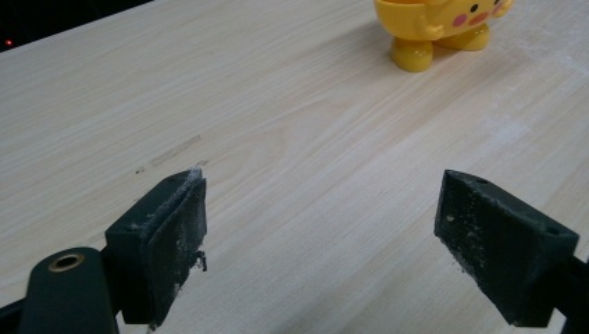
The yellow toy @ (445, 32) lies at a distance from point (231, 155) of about 18.6 cm.
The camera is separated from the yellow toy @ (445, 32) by 22.8 cm.
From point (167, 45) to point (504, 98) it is 33.1 cm.
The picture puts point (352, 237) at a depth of 16.8 cm.
